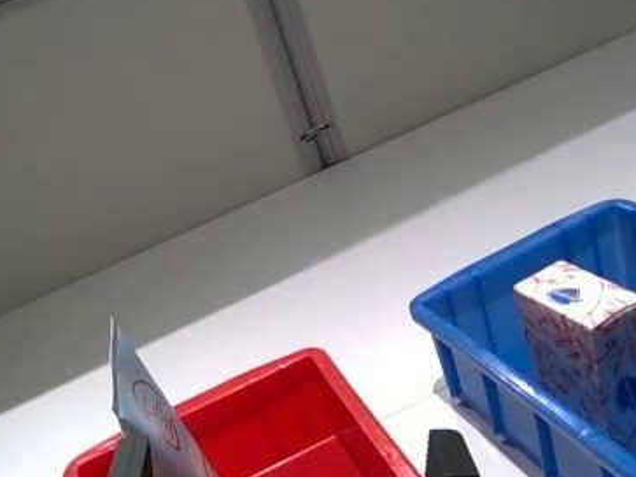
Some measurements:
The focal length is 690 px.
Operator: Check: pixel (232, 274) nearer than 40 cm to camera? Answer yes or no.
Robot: no
